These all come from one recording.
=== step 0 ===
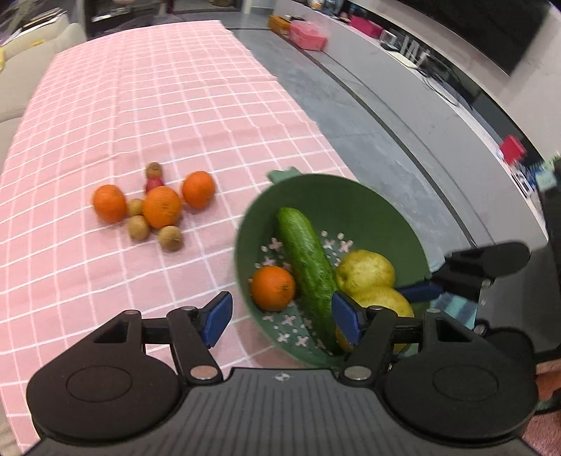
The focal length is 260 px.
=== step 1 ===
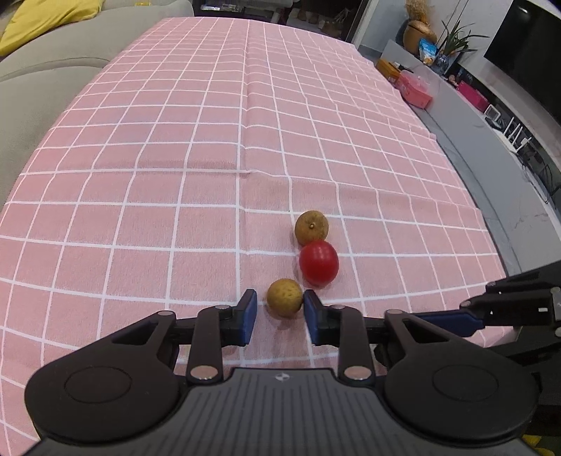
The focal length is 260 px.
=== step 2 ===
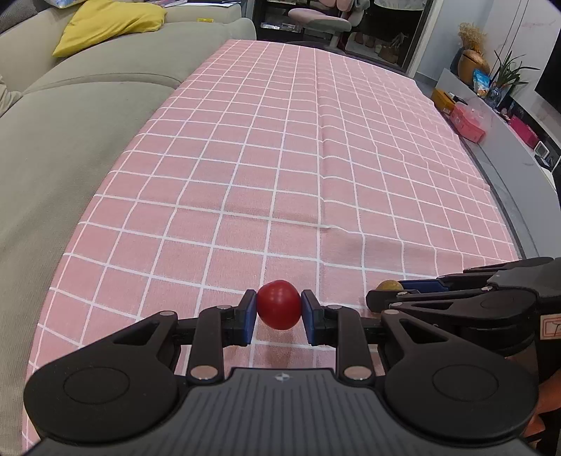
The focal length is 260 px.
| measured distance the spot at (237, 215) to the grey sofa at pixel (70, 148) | 11.8 inches |
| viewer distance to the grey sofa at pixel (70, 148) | 11.2 inches |
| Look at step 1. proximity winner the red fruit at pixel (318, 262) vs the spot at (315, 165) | the red fruit at pixel (318, 262) |
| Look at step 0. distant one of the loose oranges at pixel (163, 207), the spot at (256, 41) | the spot at (256, 41) |
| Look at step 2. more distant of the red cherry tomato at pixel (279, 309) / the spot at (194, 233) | the spot at (194, 233) |
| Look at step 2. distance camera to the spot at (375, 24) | 94.8 inches |
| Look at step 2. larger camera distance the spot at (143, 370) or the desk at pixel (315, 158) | the desk at pixel (315, 158) |
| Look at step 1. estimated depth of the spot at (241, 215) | 8.1 inches |
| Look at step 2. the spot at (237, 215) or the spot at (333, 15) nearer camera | the spot at (237, 215) |
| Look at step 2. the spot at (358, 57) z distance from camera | 87.3 inches |
